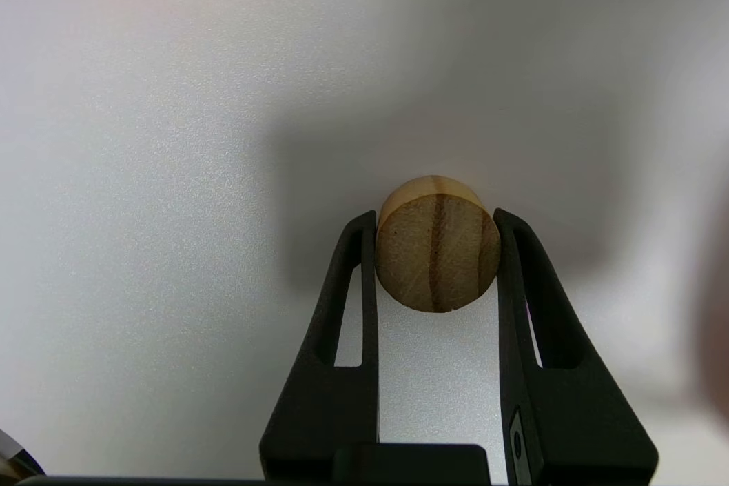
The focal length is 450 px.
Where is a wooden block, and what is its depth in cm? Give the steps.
Location: (437, 252)
Edges: (376, 237), (499, 251)
Size in pixels = √((499 - 376)² + (251 - 237)²) = 124 px
Physical size ≈ 2.9 cm
Depth = focal length × physical size / size in pixels = 450 × 2.9 / 124 = 10.5 cm
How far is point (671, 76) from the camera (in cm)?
12.0
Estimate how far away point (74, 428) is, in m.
0.150
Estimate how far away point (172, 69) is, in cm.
11.5
